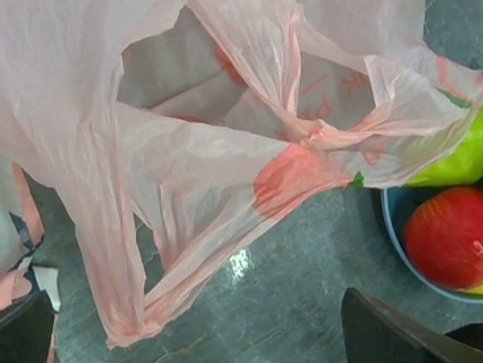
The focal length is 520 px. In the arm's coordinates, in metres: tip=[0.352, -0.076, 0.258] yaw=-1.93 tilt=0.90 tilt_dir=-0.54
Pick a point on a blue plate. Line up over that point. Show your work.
Blue plate: pixel (400, 202)
Going straight down, the gripper lands at: (124, 263)
Offset right in the picture ≈ 0.224 m
Offset up in the picture ≈ 0.049 m
Picture right, in the arm's axes = (cos(yaw), sin(yaw)) = (cos(-1.93), sin(-1.93)) = (-0.352, -0.936)
Picture up, in the arm's axes = (-sin(yaw), cos(yaw)) = (0.936, -0.352)
Move = offset right · picture right + offset up · picture up = 0.224 · (-0.352, -0.936) + 0.049 · (0.936, -0.352) = (-0.033, -0.227) m
Goal = tip + move = (0.352, -0.076) + (-0.033, -0.227) = (0.319, -0.303) m
Length of the move = √((-0.033)² + (-0.227)²) = 0.229 m
Lined up to begin with (within 0.02 m)? 0.229 ≥ 0.02, so no
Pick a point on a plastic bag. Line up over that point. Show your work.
Plastic bag: pixel (294, 57)
Going straight down, the gripper lands at: (124, 263)
Offset right in the picture ≈ 0.103 m
Offset up in the picture ≈ 0.137 m
Picture right, in the arm's axes = (cos(yaw), sin(yaw)) = (cos(-1.93), sin(-1.93)) = (-0.352, -0.936)
Picture up, in the arm's axes = (-sin(yaw), cos(yaw)) = (0.936, -0.352)
Move = offset right · picture right + offset up · picture up = 0.103 · (-0.352, -0.936) + 0.137 · (0.936, -0.352) = (0.092, -0.145) m
Goal = tip + move = (0.352, -0.076) + (0.092, -0.145) = (0.444, -0.221) m
Length of the move = √(0.092² + (-0.145)²) = 0.172 m
Lined up to begin with (within 0.02 m)? 0.172 ≥ 0.02, so no
